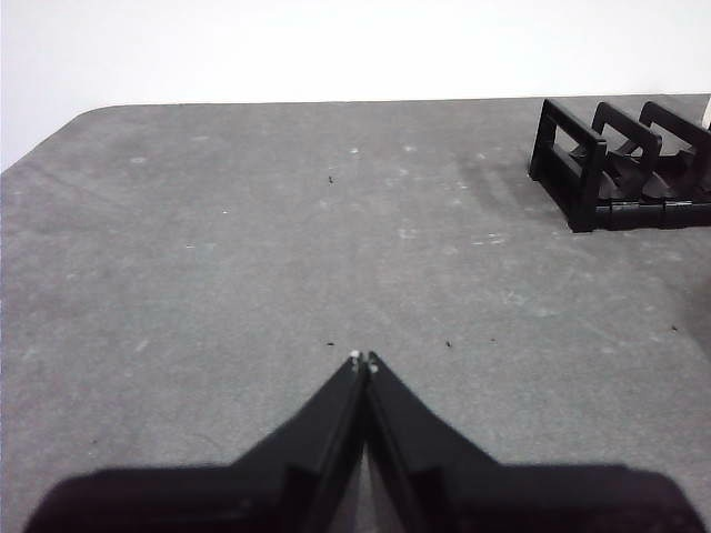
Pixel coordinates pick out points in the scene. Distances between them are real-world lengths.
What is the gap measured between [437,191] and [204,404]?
0.310 metres

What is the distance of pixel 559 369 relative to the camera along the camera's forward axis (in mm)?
293

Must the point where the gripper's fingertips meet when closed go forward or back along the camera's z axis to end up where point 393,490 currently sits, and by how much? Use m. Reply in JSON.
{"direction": "back", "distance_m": 0.047}

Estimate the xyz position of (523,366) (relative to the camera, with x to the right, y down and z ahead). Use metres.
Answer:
(0.093, 0.058, 0.295)

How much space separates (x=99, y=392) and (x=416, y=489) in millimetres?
263

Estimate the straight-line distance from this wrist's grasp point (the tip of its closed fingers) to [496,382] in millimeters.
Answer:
174

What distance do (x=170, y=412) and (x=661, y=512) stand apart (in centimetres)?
26.0

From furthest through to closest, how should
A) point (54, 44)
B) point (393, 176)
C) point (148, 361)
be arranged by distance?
point (54, 44) → point (393, 176) → point (148, 361)

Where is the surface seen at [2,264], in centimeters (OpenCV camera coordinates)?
(-27.5, -0.2, 38.6)

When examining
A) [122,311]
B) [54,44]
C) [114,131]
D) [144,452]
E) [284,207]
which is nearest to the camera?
[144,452]

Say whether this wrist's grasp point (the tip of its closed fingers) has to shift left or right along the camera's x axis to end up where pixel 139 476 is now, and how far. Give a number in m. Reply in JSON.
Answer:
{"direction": "left", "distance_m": 0.025}

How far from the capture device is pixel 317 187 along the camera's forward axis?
1.652 ft

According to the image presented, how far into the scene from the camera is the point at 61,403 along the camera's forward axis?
0.274 m

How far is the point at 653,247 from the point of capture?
402mm

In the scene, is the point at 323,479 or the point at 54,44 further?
the point at 54,44

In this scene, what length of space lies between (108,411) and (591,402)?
25.8cm

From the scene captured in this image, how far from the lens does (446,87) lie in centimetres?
74.9

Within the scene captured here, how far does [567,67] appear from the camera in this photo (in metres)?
0.750

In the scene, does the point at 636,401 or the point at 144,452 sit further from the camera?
the point at 636,401

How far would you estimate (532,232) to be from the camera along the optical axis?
1.396 ft

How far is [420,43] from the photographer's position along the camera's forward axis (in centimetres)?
71.4

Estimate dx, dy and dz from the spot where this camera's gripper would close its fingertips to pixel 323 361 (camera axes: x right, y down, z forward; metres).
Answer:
(-0.024, 0.029, 0.167)

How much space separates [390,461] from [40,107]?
2.712 ft

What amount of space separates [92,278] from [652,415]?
37.2 centimetres

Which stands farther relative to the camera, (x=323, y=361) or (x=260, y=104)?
(x=260, y=104)

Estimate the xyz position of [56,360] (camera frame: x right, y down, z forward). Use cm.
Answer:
(-18.3, 5.5, 30.2)

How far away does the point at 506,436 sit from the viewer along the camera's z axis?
25.5 centimetres
